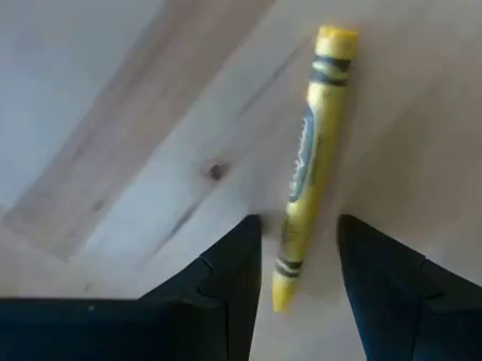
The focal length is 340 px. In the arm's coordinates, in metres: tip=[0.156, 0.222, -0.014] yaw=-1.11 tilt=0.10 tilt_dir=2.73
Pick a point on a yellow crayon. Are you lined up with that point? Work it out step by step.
Yellow crayon: pixel (306, 161)
Spot straight below the gripper: (306, 233)
Offset right in the picture ~ -0.001 m
Offset up in the picture ~ 0.027 m
Picture right, in the arm's axes = (cos(yaw), sin(yaw)) = (cos(-1.11), sin(-1.11)) = (0.445, -0.896)
Picture up, in the arm's axes = (-sin(yaw), cos(yaw)) = (0.896, 0.445)
Move = offset right * picture right + offset up * picture up = -0.001 * (0.445, -0.896) + 0.027 * (0.896, 0.445) = (0.024, 0.013) m
Target = tip + move = (0.156, 0.222) + (0.024, 0.013) = (0.180, 0.235) m
Distance to move = sqrt(0.024**2 + 0.013**2) = 0.027 m
Lined up (within 0.02 m)? 0.027 >= 0.02, so no
